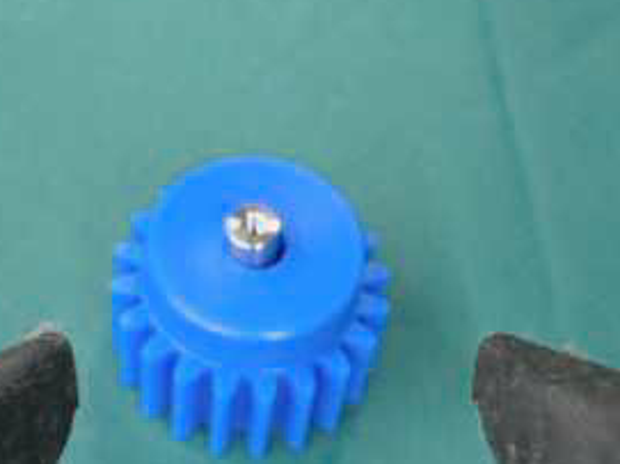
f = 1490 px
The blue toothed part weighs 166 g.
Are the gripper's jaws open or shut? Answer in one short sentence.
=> The jaws are open, with a wide gap between them.
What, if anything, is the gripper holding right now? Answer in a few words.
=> Nothing at the moment.
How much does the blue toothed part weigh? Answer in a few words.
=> 166 g
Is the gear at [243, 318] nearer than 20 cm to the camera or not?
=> No
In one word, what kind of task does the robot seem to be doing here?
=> Assembly
